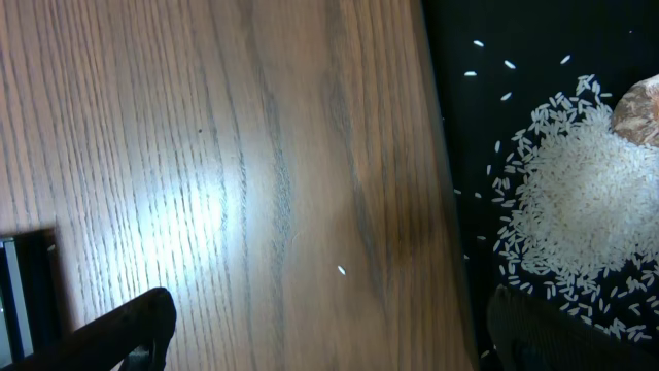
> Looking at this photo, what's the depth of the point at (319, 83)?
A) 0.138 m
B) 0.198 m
B)
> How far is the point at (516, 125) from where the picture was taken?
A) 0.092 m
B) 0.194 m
B)
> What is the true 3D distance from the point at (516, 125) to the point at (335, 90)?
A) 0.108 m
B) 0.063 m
A)
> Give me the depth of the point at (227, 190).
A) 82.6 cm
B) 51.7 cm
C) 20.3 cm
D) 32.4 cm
C)
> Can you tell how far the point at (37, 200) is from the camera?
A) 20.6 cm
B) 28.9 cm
A)
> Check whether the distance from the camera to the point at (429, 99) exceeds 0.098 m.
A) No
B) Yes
B)
